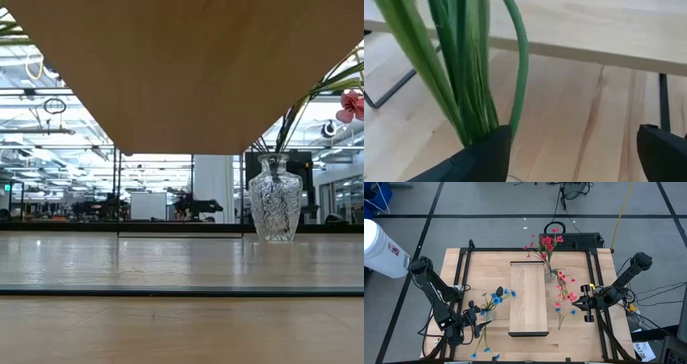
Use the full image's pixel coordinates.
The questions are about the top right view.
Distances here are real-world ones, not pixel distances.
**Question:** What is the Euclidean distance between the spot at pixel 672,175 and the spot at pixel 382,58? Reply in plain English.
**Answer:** Estimated: 20.2 in.

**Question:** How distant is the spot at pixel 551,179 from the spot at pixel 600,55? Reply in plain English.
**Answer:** I get 6.0 in.

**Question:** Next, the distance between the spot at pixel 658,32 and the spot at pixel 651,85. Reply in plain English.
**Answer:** That's roughly 7.3 in.

